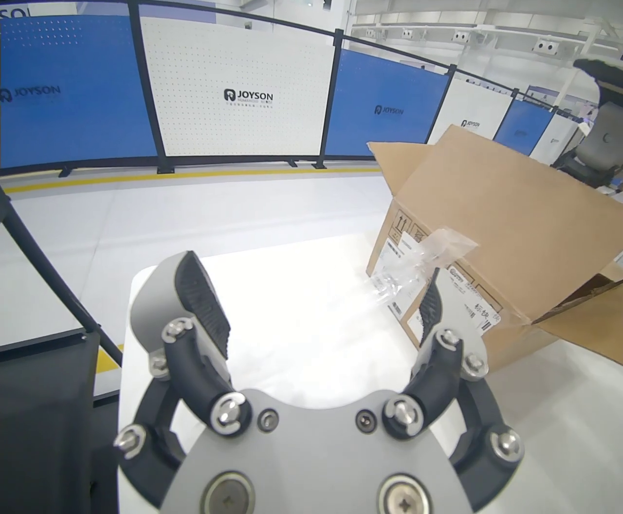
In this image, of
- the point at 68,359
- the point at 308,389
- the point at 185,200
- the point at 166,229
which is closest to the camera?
the point at 308,389

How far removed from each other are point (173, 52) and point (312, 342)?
7.417 feet

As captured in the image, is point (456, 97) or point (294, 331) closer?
point (294, 331)

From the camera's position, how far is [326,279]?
0.429 metres

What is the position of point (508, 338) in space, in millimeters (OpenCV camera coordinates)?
(200, 86, 235)

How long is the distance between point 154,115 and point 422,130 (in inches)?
112.24

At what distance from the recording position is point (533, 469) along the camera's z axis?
23.9 centimetres

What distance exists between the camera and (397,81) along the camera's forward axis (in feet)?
7.619

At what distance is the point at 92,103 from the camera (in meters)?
1.526

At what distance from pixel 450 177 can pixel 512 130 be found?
463.2 centimetres

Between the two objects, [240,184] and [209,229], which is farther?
[240,184]

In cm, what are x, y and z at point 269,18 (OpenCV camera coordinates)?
(-38.0, -183.2, 166.9)

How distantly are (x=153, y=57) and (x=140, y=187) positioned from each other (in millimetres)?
927

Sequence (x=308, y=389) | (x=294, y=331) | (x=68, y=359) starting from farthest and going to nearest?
1. (x=68, y=359)
2. (x=294, y=331)
3. (x=308, y=389)

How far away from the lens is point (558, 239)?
8.39 inches

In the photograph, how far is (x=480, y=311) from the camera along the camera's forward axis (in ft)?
0.851

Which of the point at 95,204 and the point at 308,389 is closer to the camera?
the point at 308,389

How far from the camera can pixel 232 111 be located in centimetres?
196.1

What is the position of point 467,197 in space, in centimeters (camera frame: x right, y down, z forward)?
(18.7, -7.5, 28.9)

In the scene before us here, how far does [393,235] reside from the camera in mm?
379

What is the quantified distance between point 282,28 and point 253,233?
1.652 meters

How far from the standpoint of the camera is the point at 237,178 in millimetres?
2100

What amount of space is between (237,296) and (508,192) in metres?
0.390
